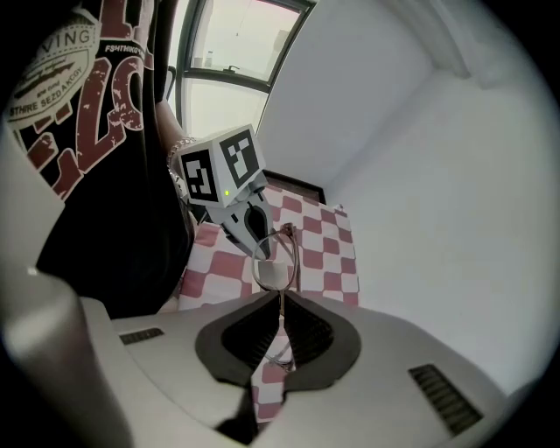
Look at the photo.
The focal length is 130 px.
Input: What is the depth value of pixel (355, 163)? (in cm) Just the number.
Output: 129.2
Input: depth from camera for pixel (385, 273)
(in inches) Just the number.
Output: 31.9
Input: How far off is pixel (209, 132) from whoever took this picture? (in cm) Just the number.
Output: 132.1
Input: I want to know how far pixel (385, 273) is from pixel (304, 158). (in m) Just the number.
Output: 1.374
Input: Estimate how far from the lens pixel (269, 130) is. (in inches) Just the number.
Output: 44.2
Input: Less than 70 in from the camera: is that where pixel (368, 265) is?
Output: Yes.
